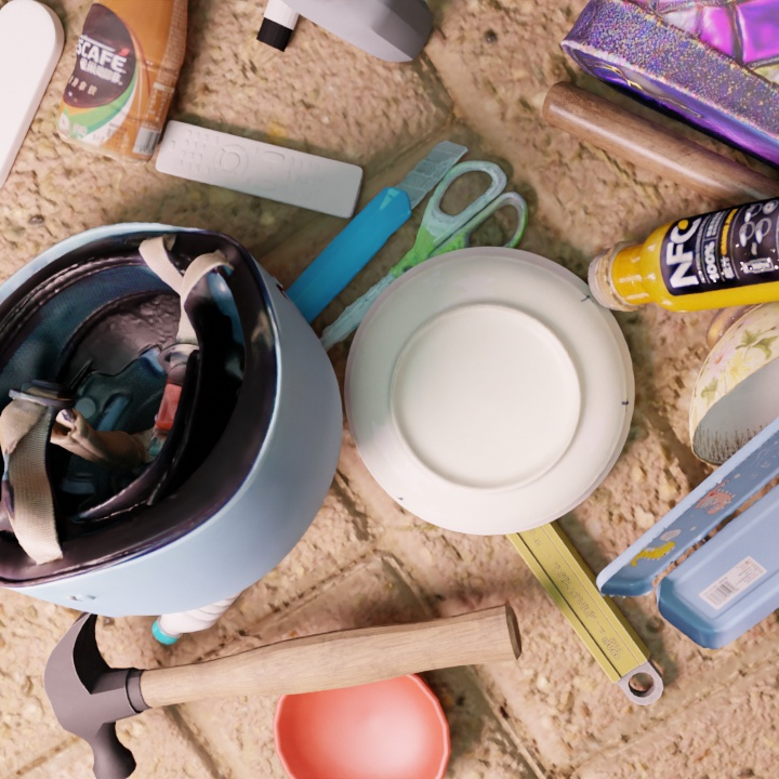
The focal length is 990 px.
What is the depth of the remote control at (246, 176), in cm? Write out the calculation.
Edge pixels: (159, 143), (359, 193)
Real size parallel to the image plane: about 13.0 cm
Apparent size = sqrt((359 - 159)^2 + (193 - 143)^2) = 206 px
Distance from the camera = focal length * real size / apparent size = 990 * 13.0 / 206 = 62.5 cm
